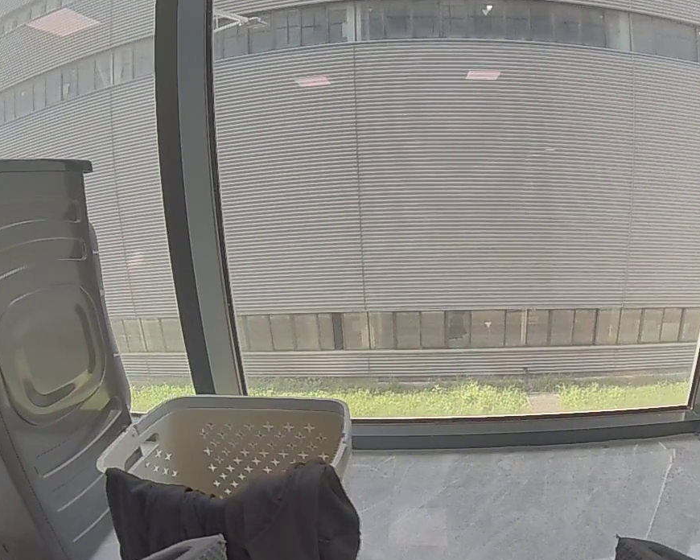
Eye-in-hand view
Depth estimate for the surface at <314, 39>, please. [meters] Looks like 0.988 m.
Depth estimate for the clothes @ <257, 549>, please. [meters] Looks like 0.436 m.
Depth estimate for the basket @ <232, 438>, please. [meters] Looks like 0.753 m.
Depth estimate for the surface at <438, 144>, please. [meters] Looks like 1.004 m.
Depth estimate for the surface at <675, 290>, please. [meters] Looks like 0.975 m.
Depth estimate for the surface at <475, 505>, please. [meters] Looks like 0.845 m.
